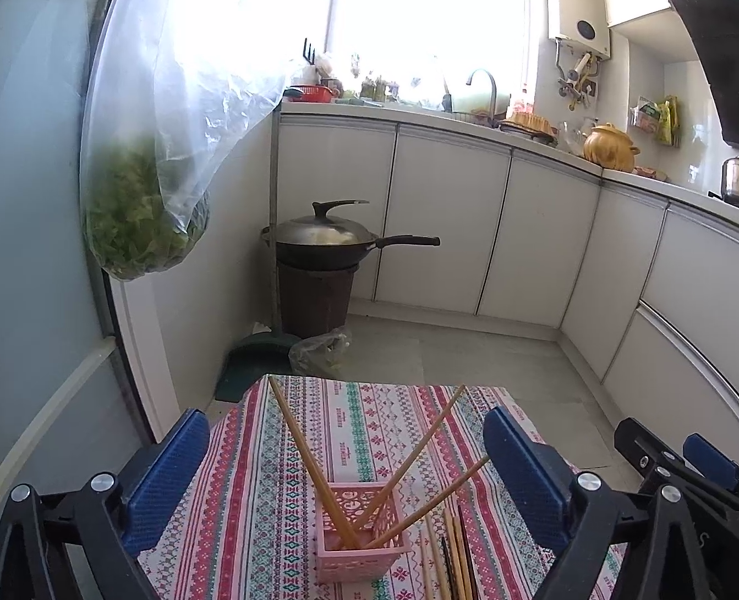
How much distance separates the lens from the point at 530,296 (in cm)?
125.2

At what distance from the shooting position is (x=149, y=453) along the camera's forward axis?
0.071m

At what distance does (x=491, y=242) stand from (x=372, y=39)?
49.17 inches

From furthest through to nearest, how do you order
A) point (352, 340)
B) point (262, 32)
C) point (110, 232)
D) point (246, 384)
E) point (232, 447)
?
point (352, 340), point (246, 384), point (232, 447), point (262, 32), point (110, 232)

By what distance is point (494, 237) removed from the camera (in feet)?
3.807

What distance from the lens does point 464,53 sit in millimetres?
1400

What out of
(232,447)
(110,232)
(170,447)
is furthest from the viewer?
(232,447)

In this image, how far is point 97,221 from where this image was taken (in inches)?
6.51

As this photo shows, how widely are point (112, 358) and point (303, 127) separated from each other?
982 mm

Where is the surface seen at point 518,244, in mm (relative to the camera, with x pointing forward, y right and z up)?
(1167, 554, 210)

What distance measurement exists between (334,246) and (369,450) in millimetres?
566

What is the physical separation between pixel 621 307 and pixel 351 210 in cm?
98.8

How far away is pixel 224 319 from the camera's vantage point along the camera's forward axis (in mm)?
864

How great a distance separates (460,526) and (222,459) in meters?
0.323

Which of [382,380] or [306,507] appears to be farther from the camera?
[382,380]

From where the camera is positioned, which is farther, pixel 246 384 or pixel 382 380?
pixel 382 380

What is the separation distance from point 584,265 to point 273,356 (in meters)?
1.192

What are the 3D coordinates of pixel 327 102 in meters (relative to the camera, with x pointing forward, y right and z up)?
(1.091, -0.142, 0.730)

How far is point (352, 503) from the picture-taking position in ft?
0.950

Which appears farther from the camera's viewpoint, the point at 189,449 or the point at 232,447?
the point at 232,447

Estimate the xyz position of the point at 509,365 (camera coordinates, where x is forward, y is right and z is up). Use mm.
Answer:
(1173, 525, -237)

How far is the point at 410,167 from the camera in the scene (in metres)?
1.073

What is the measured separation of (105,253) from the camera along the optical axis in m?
0.169
